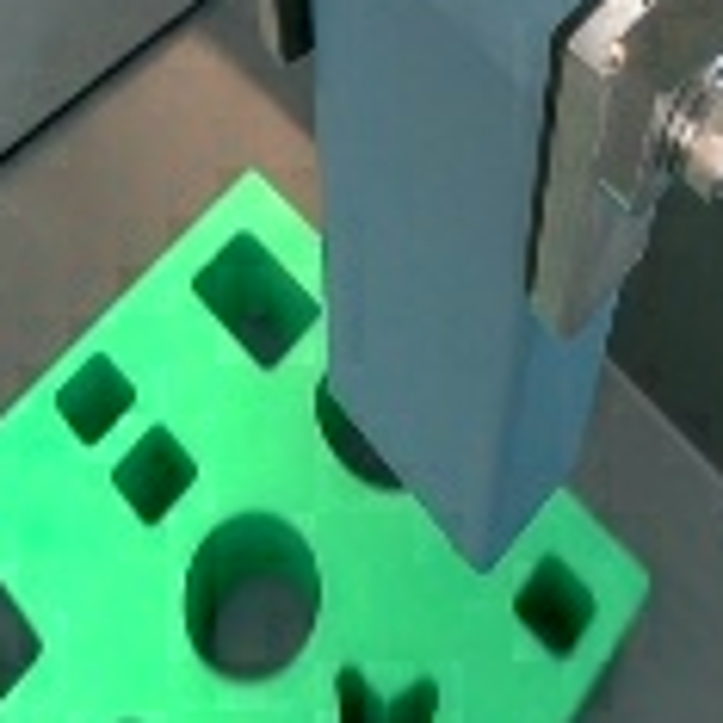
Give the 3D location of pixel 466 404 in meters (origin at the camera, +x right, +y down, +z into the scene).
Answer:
(0.019, 0.006, 0.173)

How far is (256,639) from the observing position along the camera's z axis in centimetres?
41.5

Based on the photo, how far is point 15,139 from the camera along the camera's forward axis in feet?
1.717

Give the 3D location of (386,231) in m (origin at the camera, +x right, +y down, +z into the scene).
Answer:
(0.004, -0.017, 0.165)

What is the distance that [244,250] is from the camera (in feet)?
1.487

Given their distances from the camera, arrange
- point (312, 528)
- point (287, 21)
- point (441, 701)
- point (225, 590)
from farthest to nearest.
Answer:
point (225, 590)
point (312, 528)
point (441, 701)
point (287, 21)

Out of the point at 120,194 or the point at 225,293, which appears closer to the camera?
the point at 225,293

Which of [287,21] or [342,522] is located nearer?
[287,21]

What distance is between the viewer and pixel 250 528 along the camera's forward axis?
39.8 cm

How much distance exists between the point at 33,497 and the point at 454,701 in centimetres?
17.6

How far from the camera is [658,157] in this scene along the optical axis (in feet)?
0.377

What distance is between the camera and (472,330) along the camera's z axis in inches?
6.28

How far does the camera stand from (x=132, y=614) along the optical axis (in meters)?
0.372

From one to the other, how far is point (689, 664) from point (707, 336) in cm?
10.9

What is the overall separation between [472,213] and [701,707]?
1.045 ft

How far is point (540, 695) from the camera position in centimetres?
35.8

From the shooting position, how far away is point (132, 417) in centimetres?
40.6

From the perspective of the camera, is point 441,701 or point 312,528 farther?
point 312,528

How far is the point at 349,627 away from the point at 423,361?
207mm

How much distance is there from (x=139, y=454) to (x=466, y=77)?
0.303m

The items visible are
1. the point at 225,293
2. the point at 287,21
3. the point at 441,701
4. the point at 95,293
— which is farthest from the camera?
the point at 95,293

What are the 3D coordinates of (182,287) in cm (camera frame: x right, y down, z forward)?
(-8.0, -2.5, 43.3)

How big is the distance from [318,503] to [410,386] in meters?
0.210
